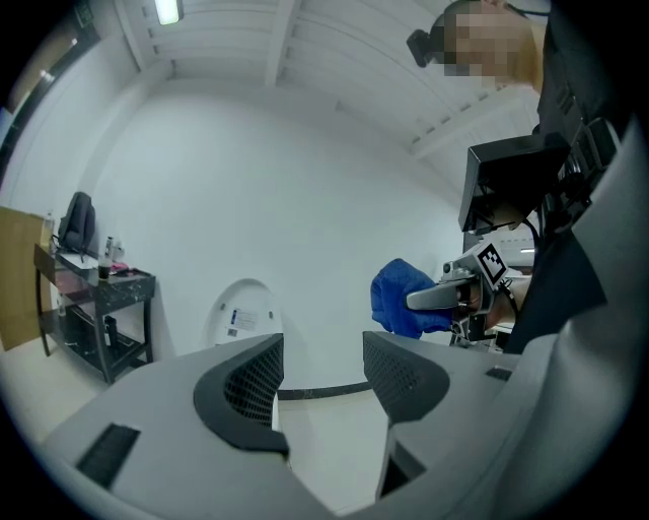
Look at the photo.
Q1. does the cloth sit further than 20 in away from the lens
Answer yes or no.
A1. No

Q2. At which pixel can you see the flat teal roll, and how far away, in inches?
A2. I don't see the flat teal roll anywhere in the frame.

